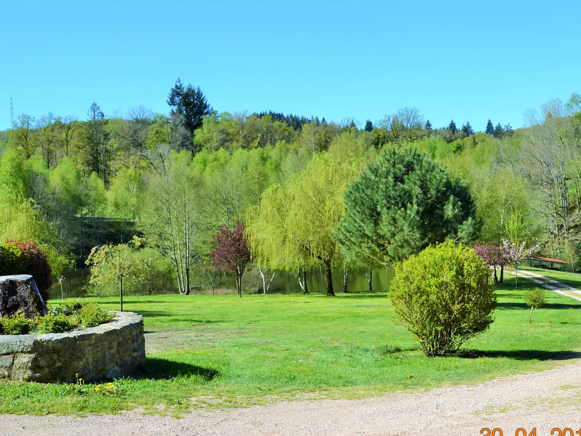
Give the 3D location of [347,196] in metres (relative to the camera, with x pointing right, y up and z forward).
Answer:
(2.93, 1.10, 27.37)

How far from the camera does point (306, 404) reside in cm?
771

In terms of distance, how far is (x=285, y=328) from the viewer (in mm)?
18203

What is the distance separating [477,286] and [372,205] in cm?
1513

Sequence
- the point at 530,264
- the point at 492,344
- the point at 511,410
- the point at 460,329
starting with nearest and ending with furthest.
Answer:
1. the point at 511,410
2. the point at 460,329
3. the point at 492,344
4. the point at 530,264

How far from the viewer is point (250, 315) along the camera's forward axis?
22.9 meters

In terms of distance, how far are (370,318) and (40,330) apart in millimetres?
15378

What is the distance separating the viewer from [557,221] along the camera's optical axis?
57.4 metres

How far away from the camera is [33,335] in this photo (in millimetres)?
8459

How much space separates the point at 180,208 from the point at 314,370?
36765mm

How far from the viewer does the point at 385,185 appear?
2591 cm

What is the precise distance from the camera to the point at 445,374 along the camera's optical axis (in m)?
10.0

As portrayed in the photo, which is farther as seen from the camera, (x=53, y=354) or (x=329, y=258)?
(x=329, y=258)

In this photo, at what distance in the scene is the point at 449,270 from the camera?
11400 millimetres

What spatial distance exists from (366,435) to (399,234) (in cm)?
1960

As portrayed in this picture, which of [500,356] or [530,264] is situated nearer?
[500,356]

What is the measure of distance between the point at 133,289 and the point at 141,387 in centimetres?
3637

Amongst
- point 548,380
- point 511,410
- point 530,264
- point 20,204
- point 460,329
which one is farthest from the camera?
point 530,264

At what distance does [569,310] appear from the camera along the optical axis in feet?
76.3

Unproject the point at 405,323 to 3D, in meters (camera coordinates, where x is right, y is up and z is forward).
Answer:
(2.63, -2.42, 12.10)

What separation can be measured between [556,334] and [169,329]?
39.5ft

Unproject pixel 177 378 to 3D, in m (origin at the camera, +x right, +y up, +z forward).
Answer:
(-1.98, -2.80, 9.22)
